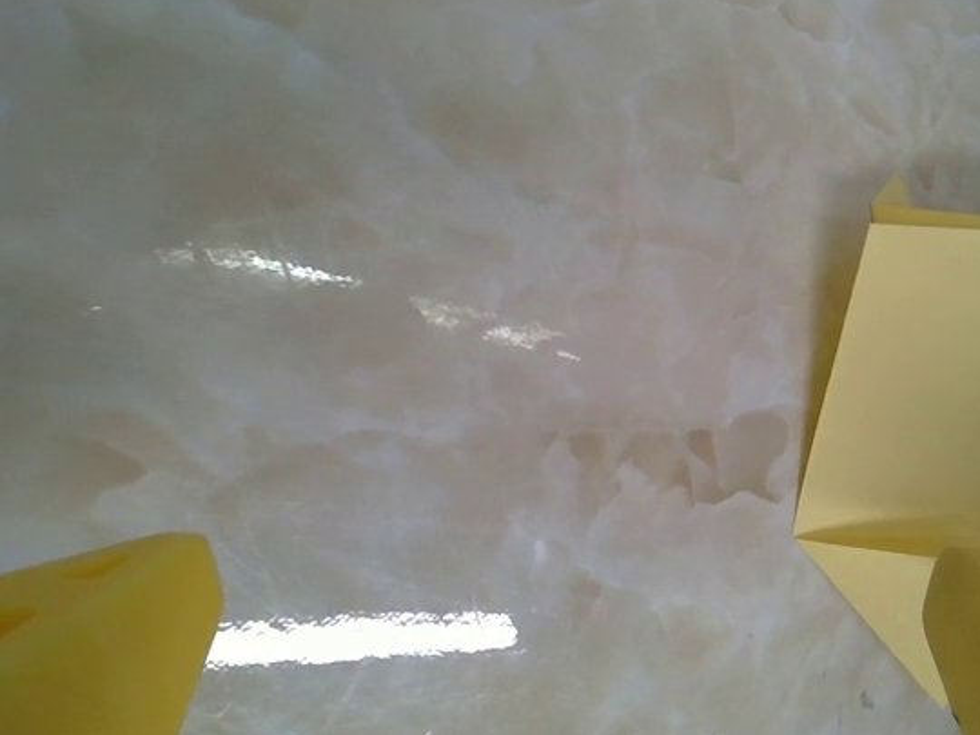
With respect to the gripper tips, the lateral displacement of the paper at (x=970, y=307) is 10.8 cm to the right.
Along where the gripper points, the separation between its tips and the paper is 10.6 cm.
